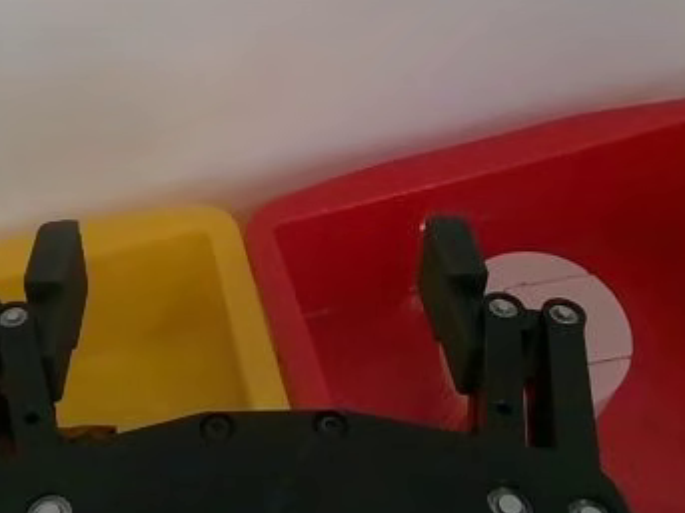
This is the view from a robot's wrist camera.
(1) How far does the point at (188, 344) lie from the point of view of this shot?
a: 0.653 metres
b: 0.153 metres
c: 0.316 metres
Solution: c
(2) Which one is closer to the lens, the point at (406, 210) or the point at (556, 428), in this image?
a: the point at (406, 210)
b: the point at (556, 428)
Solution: b
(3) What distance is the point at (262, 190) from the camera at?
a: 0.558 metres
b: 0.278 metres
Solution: b
